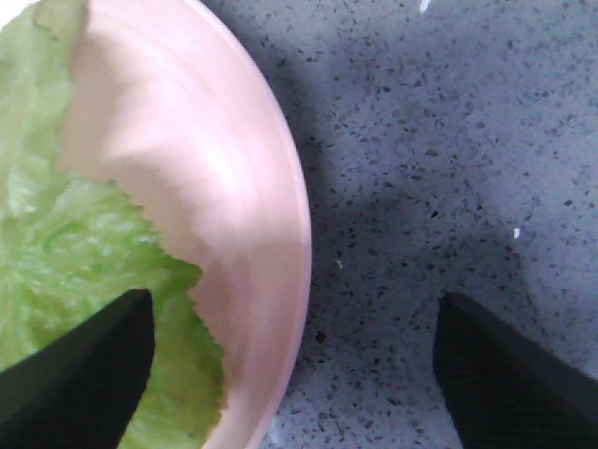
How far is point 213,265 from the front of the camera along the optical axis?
15.1cm

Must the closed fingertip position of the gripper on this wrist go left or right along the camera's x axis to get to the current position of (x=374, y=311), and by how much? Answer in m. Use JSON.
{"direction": "right", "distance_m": 0.025}

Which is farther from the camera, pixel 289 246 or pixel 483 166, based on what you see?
pixel 483 166

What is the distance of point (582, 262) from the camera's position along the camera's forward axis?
0.524 ft

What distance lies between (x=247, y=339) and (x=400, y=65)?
10.9 centimetres

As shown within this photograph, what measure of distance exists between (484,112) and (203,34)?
0.100 meters

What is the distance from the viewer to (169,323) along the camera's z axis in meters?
0.139

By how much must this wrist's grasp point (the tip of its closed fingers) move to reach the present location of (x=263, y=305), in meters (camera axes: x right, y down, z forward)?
(-0.011, -0.001, 0.022)

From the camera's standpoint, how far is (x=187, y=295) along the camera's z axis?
0.141 metres

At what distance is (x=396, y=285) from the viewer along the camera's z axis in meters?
0.160

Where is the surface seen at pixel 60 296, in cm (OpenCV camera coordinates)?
(-7.3, 2.7, 14.3)

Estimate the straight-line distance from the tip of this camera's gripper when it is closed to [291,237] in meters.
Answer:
0.029

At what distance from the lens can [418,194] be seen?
0.163 meters

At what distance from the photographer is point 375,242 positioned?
0.531ft

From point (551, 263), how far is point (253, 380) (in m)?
0.107

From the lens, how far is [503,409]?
89 millimetres

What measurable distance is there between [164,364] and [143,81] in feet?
0.304

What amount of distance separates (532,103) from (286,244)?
0.102m

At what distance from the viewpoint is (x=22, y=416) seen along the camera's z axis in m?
0.065

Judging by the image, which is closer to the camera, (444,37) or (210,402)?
(210,402)

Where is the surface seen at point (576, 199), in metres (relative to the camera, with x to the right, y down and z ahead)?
(0.096, -0.004, 0.162)

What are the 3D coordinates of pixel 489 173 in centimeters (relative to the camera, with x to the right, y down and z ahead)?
(6.6, -1.3, 16.4)

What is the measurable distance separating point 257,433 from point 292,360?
2.2cm

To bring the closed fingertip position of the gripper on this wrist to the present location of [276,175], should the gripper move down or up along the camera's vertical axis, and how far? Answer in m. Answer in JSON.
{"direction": "up", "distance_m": 0.041}
